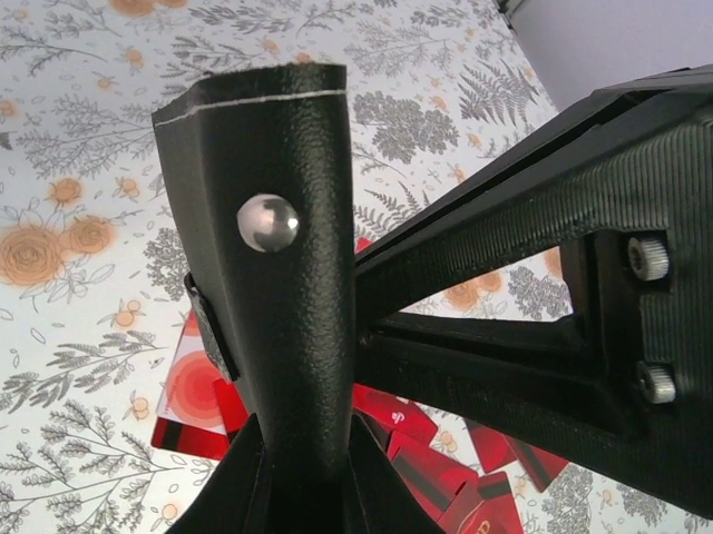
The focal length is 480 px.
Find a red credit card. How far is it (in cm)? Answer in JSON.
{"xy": [436, 475], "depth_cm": 37.5}
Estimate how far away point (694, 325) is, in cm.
7.0
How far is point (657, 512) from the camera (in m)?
0.442
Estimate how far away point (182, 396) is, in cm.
33.1
